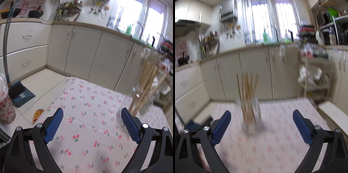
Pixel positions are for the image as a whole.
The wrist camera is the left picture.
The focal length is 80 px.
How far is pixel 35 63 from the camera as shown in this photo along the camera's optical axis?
994mm

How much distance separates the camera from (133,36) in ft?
2.220

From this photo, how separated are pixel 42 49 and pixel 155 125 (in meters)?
1.421

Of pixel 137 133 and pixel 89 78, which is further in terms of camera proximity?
pixel 89 78

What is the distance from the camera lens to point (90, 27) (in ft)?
2.584

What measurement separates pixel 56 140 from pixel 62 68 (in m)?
1.165

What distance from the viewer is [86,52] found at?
955mm

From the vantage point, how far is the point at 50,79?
1.086 metres

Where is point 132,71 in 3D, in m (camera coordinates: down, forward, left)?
(-0.185, 0.852, -0.550)

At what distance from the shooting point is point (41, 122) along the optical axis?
6.14 inches

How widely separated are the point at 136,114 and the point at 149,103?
0.176ft

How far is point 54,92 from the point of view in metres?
0.902

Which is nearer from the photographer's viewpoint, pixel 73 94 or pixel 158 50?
pixel 73 94

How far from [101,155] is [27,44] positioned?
1.161m

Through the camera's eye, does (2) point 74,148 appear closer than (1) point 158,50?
Yes

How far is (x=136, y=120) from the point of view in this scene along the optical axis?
0.074m

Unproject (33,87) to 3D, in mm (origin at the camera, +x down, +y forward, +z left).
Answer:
(12, 856, 657)
